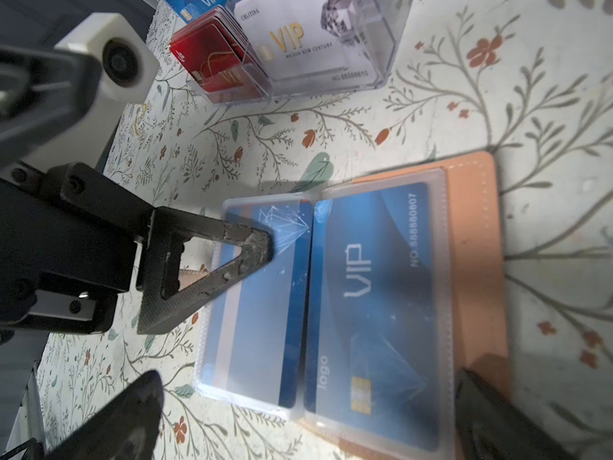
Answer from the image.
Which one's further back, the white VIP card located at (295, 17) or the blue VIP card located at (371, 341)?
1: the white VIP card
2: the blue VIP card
1
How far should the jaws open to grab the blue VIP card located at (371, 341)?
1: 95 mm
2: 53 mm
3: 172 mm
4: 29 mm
2
